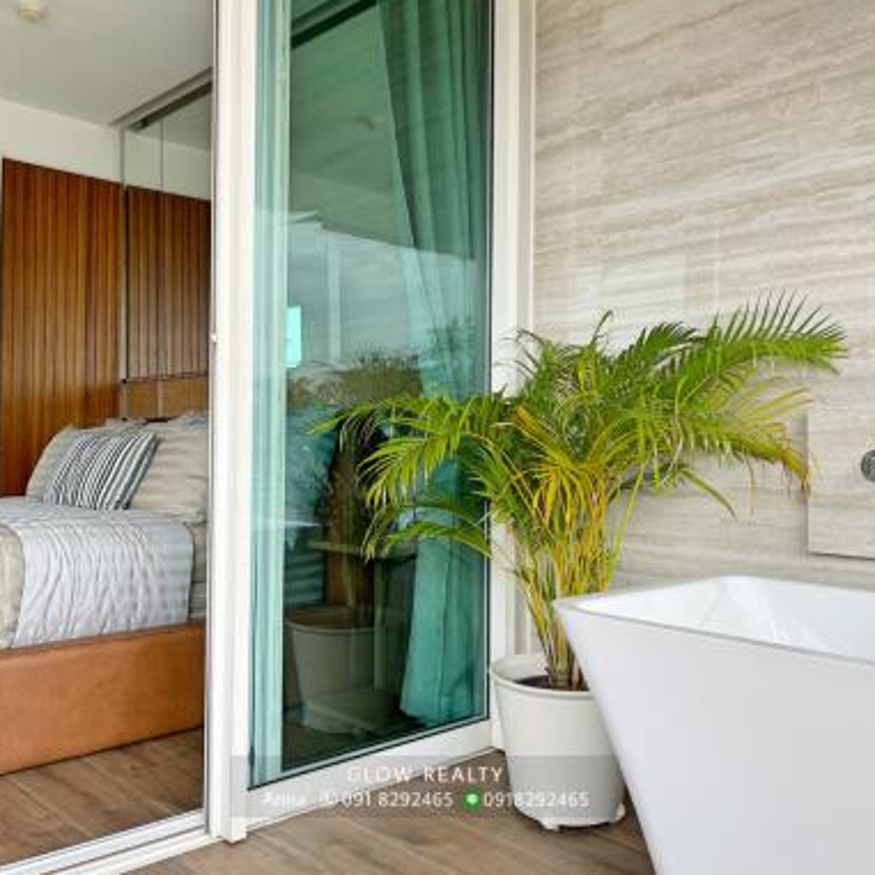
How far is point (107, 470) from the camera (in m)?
3.289
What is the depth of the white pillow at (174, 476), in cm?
313.1
